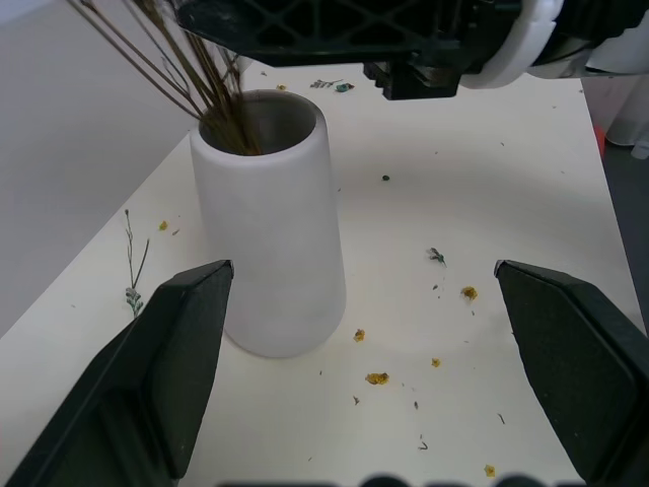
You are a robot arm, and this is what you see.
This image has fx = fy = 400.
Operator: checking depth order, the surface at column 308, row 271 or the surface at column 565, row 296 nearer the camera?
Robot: the surface at column 565, row 296
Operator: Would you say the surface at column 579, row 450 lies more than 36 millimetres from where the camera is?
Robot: yes
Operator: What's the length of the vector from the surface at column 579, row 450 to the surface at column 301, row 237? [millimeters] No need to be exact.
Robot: 127 millimetres
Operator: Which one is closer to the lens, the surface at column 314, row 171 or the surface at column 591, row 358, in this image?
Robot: the surface at column 591, row 358
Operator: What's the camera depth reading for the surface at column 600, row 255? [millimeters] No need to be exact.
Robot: 291 millimetres
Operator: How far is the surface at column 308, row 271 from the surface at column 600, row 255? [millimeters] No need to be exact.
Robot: 233 millimetres
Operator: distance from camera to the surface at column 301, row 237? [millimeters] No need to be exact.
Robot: 178 millimetres
